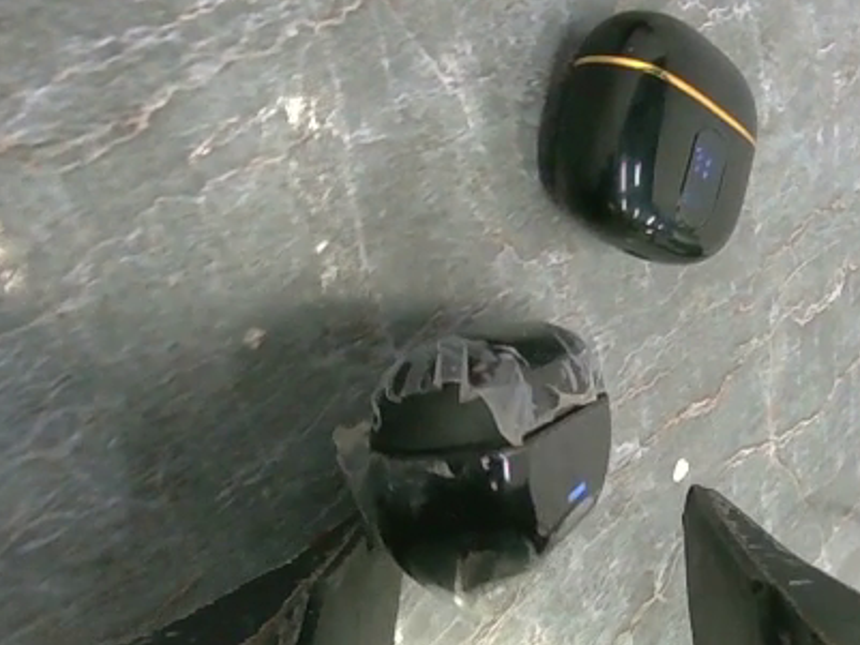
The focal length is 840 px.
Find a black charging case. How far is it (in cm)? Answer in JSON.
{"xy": [648, 131], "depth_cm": 15.4}
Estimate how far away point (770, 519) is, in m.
0.29
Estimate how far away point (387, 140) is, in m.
0.14
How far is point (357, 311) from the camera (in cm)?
13.9
